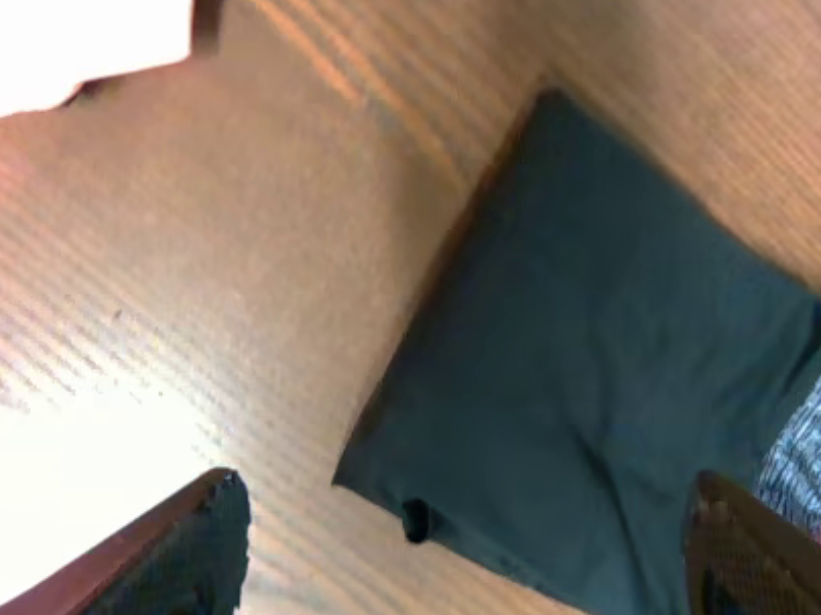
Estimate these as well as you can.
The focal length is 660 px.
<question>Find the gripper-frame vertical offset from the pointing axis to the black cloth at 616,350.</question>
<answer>It's 4.0 inches down in the gripper's frame.</answer>
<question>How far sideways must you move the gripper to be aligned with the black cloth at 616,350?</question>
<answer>It comes to 3.0 inches to the right.</answer>
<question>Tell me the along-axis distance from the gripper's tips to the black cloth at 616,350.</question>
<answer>Roughly 7.8 inches ahead of the tips.</answer>
